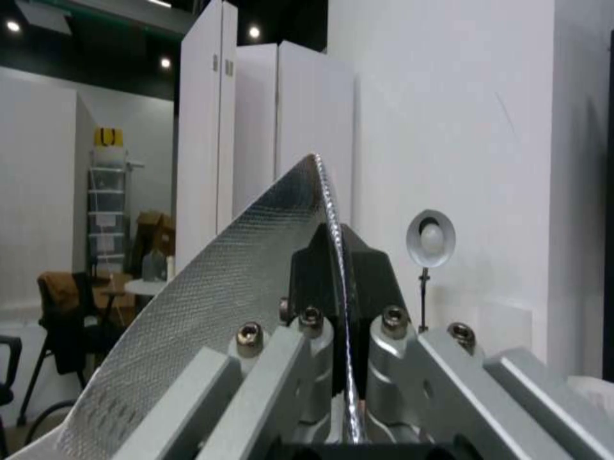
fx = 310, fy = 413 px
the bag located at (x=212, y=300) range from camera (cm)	17
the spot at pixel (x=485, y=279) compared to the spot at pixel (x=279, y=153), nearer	spot at pixel (x=485, y=279)
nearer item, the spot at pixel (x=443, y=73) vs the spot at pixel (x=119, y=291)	spot at pixel (x=443, y=73)
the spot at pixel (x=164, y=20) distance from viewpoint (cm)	390
